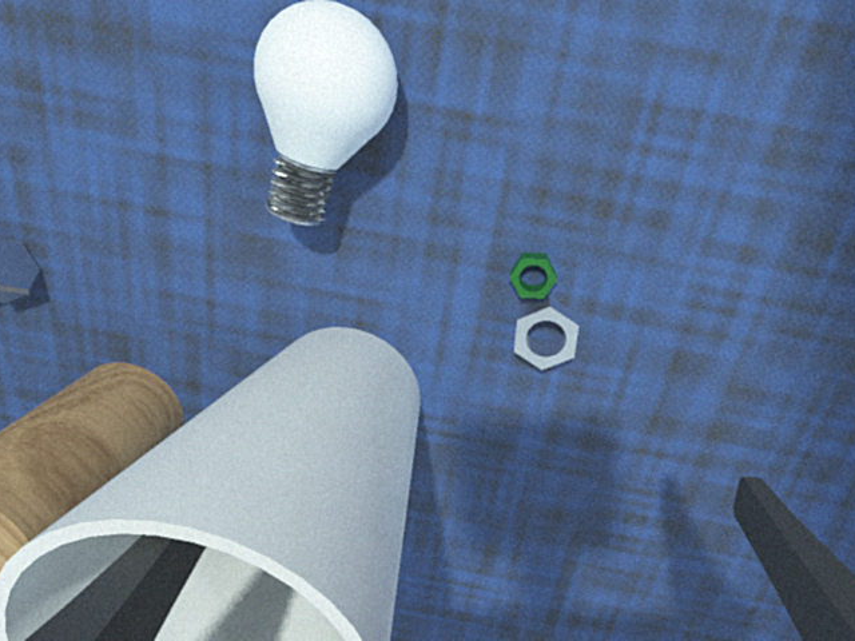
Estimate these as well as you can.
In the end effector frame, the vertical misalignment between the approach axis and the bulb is 3 inches up.
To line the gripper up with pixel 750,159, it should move 3 inches to the right and 2 inches up.
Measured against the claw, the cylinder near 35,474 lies left.
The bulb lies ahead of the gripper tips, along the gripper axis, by 2 inches.
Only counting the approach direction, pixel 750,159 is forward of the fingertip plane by 3 inches.
